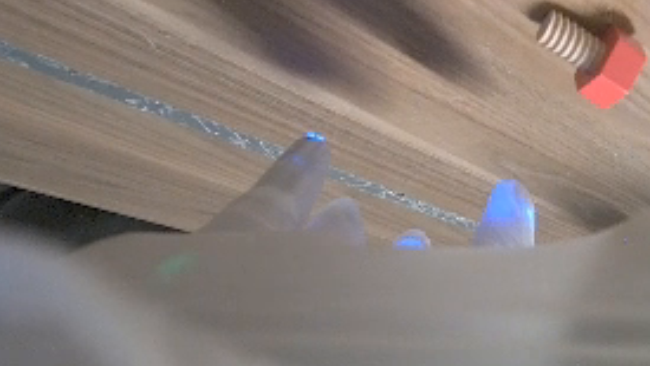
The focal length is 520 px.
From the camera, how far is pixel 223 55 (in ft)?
0.771

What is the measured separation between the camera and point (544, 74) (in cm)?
19.6

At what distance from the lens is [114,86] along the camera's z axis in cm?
28.4

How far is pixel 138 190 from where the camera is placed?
451 mm

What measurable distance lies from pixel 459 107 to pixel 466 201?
12.4cm

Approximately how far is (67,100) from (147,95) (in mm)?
52

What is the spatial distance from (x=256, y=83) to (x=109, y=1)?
0.063 metres

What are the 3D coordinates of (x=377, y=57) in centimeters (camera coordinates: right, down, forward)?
(2.2, -4.7, 21.1)

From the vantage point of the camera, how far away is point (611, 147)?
0.238 m

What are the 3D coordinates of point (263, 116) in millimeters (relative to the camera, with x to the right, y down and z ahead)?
(-29, -31, 282)

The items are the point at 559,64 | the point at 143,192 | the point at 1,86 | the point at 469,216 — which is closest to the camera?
the point at 559,64

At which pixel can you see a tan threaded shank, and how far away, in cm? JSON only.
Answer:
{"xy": [589, 50], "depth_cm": 16.1}

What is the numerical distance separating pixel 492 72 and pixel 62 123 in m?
0.255

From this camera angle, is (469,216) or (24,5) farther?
(469,216)

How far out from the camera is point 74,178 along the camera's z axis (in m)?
0.447

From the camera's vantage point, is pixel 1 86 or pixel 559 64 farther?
pixel 1 86

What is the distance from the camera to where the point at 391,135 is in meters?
0.274

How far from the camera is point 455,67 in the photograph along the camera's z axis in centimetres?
20.6
